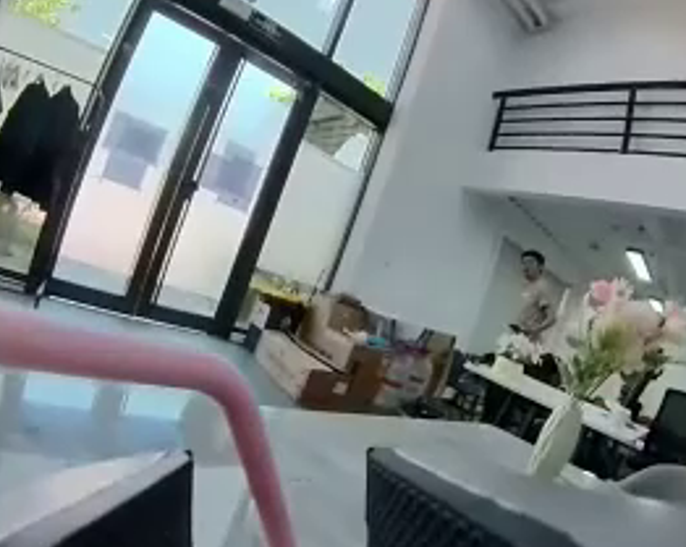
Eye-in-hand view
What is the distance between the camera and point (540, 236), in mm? 5954 mm
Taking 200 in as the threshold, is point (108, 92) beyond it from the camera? Nope
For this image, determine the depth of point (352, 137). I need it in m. 3.786 m
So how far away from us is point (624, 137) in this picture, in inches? 131.1 in
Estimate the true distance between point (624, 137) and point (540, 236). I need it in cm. 274.7 cm
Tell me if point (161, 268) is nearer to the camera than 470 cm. Yep
